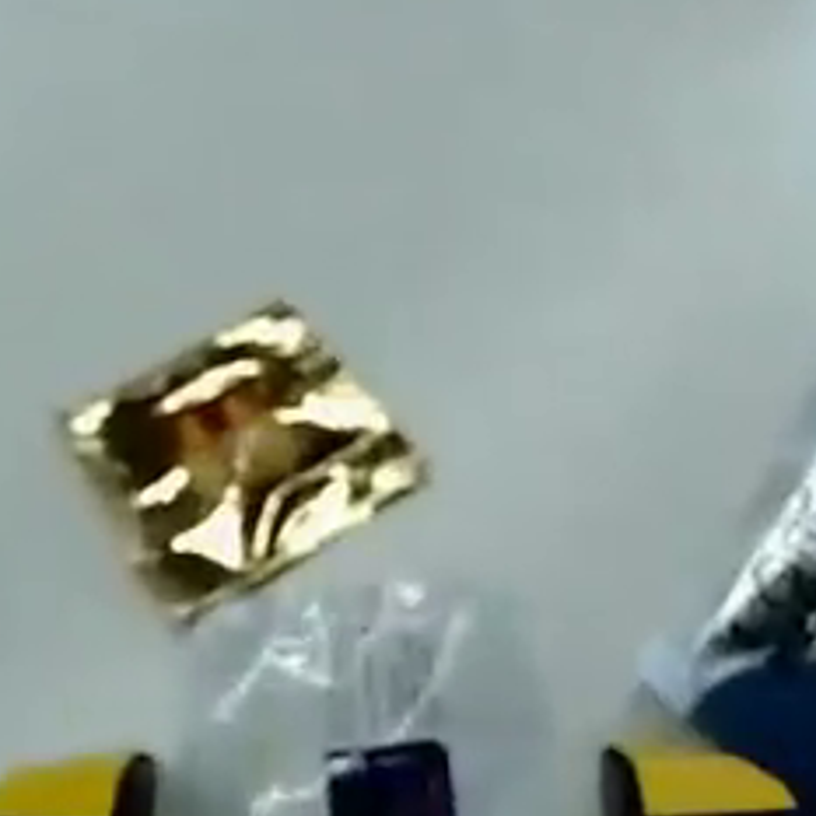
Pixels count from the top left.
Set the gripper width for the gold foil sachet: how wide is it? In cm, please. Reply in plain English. Around 5.9 cm, I'd say.
